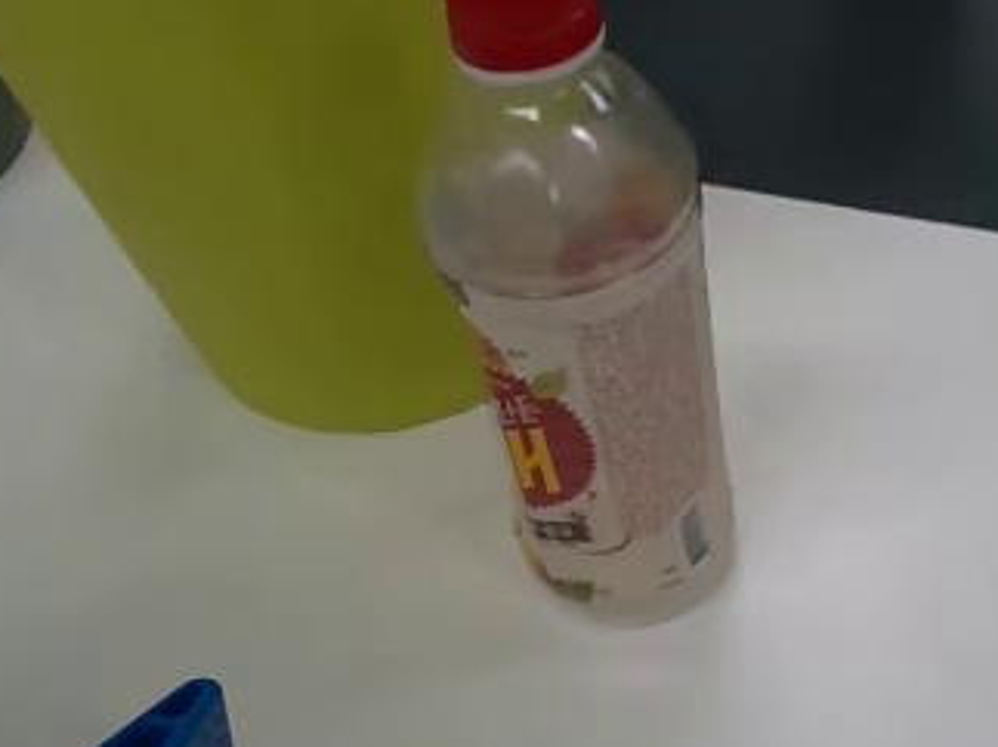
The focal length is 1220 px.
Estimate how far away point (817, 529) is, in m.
0.392
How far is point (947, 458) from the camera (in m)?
0.407
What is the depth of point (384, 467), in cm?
42.3
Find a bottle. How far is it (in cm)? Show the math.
Pixel: (557, 202)
Endpoints: (444, 276), (702, 250)
Size in pixels = √((702 − 444)² + (276 − 250)²) = 259 px
True size ≈ 6.0 cm
Distance from the camera = focal length × true size / size in pixels = 1220 × 6.0 / 259 = 28.3 cm
